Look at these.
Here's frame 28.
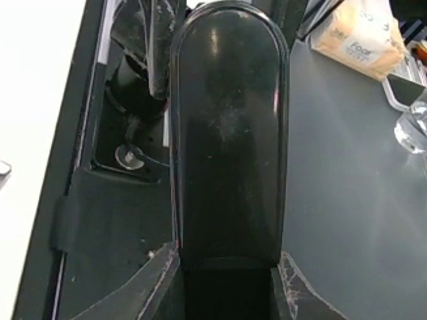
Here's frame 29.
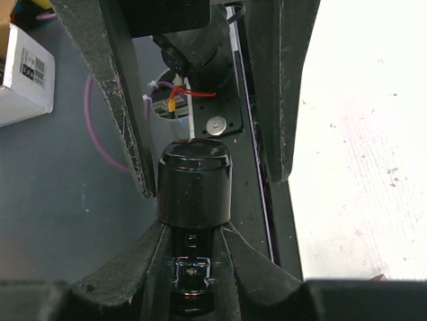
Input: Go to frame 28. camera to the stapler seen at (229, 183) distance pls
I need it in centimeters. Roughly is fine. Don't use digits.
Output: twelve centimetres
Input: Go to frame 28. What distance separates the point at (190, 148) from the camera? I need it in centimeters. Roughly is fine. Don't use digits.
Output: twelve centimetres
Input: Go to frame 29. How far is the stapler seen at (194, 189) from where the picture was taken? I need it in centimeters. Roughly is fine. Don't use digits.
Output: twelve centimetres
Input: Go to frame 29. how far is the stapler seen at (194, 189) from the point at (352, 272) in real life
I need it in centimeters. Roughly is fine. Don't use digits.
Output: thirty-two centimetres
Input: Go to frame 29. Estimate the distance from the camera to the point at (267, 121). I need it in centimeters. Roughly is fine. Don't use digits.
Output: fourteen centimetres
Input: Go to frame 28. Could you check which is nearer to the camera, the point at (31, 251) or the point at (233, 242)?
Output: the point at (233, 242)
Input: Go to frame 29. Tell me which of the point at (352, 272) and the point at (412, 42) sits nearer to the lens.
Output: the point at (352, 272)
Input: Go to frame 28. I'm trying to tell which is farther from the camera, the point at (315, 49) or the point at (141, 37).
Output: the point at (315, 49)
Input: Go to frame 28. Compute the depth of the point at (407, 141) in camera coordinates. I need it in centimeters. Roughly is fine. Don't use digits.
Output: seventy-eight centimetres
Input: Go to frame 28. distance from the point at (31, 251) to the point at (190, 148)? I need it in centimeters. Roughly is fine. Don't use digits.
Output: thirty-five centimetres
